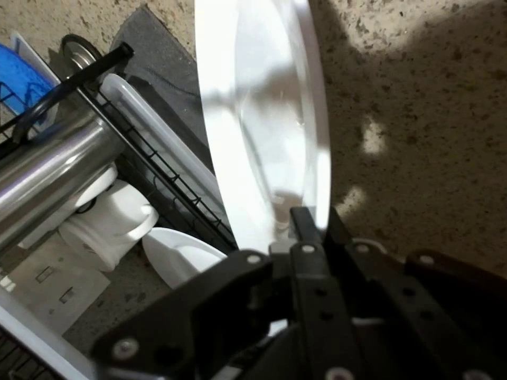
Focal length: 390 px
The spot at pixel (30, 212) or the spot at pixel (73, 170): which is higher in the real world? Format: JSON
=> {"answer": "spot at pixel (30, 212)"}
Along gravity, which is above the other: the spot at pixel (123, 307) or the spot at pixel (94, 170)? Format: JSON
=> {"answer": "spot at pixel (123, 307)"}
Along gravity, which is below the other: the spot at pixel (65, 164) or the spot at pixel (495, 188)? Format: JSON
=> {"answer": "spot at pixel (495, 188)"}
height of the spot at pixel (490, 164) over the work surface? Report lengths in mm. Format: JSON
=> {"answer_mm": 0}
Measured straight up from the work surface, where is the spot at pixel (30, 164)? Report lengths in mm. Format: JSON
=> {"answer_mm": 160}
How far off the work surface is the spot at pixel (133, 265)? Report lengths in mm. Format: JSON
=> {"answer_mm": 107}
